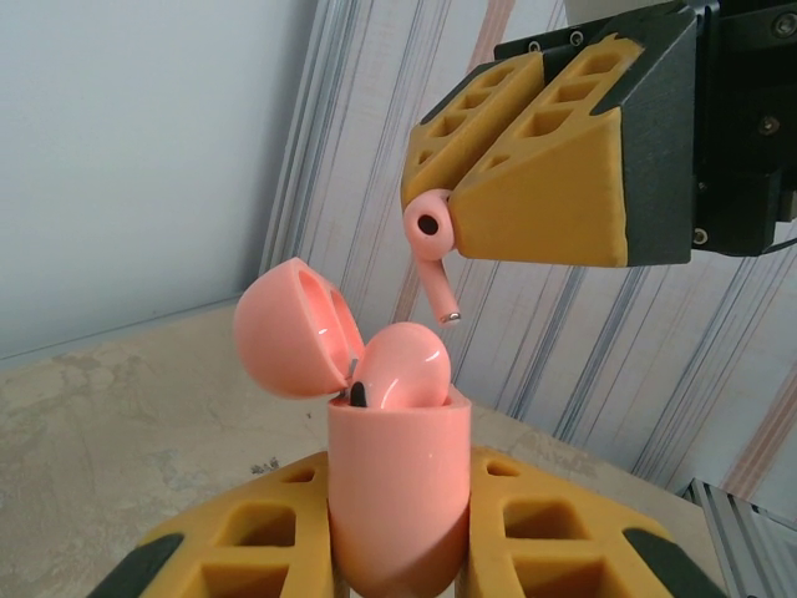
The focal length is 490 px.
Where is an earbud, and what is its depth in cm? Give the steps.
Pixel: (402, 370)
Edge pixels: (356, 366), (450, 366)
Apparent size = 450 - 356 = 94 px
Actual size ≈ 1.4 cm
Depth = focal length · actual size / apparent size = 490 · 1.4 / 94 = 7.3 cm
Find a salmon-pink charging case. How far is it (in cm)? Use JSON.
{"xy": [400, 454], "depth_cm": 6.2}
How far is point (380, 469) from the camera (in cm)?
6.2
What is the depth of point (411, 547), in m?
0.062
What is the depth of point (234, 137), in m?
0.759
